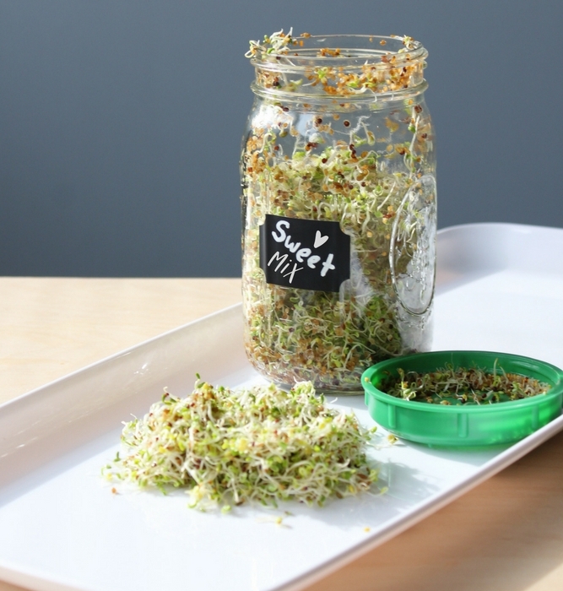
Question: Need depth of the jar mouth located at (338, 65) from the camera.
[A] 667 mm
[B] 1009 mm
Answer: A

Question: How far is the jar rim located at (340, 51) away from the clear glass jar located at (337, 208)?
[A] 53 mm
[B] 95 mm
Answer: B

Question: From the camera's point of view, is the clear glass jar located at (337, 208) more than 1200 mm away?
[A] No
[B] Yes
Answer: A

